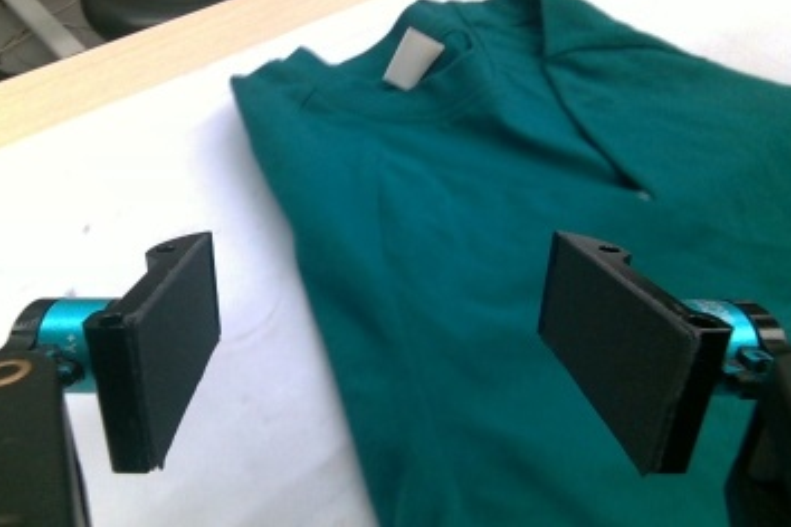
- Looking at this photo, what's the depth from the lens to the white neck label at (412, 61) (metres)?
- It's roughly 0.239 m from the lens.
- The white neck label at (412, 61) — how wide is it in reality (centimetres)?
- About 1.9 cm across.
